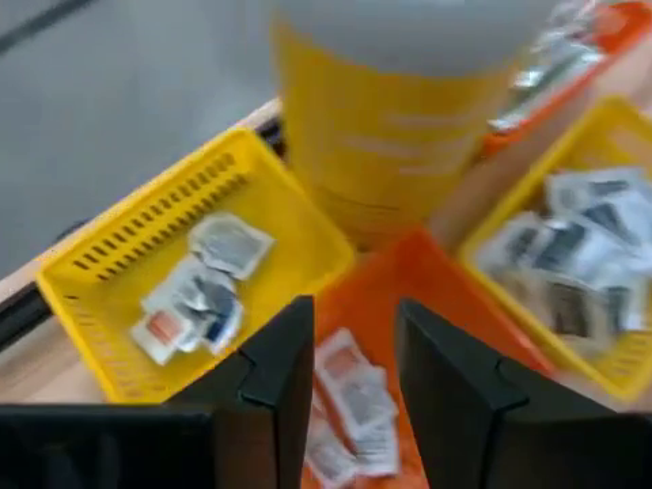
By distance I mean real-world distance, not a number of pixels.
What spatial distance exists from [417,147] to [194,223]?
7.50 inches

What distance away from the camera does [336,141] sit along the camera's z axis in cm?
18.5

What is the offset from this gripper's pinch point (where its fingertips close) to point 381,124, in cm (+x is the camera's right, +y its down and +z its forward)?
(1.3, -6.4, 5.3)

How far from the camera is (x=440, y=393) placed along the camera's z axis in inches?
3.03

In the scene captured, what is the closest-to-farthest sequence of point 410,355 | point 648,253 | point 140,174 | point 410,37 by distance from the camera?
point 410,355
point 410,37
point 648,253
point 140,174

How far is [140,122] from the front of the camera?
134.1 cm

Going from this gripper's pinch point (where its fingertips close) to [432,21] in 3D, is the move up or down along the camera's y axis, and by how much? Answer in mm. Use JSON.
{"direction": "up", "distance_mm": 81}

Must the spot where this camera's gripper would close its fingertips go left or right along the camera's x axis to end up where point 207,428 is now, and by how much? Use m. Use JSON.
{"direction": "left", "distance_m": 0.017}

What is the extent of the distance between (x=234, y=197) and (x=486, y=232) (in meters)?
0.173

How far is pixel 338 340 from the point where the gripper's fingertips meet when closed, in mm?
180

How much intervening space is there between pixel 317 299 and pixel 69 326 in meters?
0.138

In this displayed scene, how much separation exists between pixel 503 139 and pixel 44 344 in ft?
1.086

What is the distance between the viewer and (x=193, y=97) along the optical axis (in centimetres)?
136.6

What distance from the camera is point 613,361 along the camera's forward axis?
25.5 centimetres

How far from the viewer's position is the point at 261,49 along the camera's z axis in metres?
1.416

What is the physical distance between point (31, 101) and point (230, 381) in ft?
5.518

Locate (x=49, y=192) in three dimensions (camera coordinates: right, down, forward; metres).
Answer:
(-0.823, -0.156, 1.279)

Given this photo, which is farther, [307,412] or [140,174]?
[140,174]

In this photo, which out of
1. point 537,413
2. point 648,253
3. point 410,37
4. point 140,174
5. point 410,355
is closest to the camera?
point 537,413

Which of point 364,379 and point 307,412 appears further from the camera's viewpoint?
point 364,379

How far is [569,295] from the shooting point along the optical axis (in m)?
0.247

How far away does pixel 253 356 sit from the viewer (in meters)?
0.073

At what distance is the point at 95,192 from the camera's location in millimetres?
1275

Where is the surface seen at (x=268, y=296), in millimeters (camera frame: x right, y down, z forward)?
(-40, 36, 298)

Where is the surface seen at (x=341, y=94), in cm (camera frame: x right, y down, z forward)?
(0.5, -5.2, 15.4)

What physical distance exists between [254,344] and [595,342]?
0.258 meters

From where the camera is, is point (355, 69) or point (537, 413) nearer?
point (537, 413)
